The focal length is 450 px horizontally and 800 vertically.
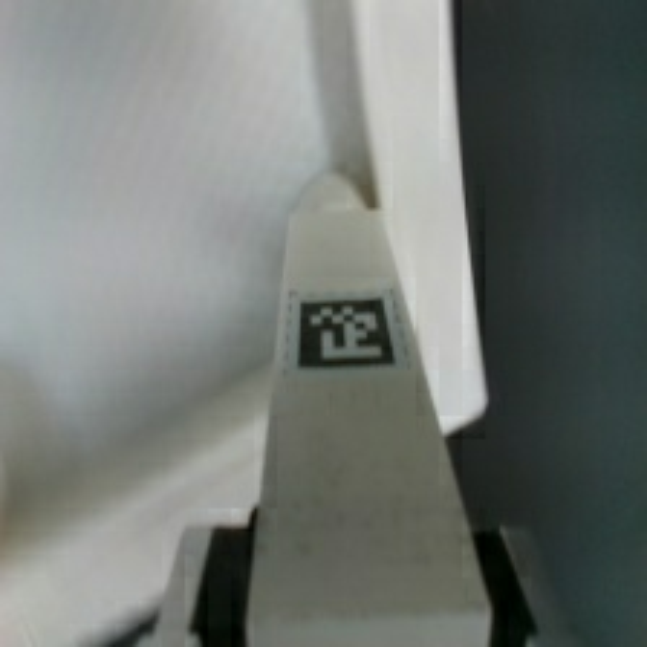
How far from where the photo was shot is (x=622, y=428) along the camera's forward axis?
0.211m

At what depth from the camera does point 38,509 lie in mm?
190

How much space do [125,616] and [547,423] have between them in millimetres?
187

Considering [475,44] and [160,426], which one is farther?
[160,426]

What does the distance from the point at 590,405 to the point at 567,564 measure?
1.98 inches

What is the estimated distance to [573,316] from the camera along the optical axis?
19.7 centimetres

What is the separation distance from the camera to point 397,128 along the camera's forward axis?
0.152 meters

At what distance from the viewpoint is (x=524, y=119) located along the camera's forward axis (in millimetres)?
178

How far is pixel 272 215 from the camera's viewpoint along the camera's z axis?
0.590 feet

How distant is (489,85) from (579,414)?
0.319 feet

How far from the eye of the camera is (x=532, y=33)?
171 mm

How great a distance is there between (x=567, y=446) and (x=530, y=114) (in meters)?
0.091

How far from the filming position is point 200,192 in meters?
0.176

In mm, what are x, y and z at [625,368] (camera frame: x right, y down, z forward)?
(133, 13, 204)

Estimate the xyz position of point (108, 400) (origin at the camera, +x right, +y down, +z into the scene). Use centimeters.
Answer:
(-9.2, 1.9, 19.2)

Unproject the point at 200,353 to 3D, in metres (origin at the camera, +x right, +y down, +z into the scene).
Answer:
(-0.053, 0.008, 0.190)

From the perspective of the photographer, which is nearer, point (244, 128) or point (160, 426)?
point (244, 128)

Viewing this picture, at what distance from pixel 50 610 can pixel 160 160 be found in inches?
4.33

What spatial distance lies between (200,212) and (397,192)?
7.6 cm

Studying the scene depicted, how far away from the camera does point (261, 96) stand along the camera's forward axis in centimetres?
17.0
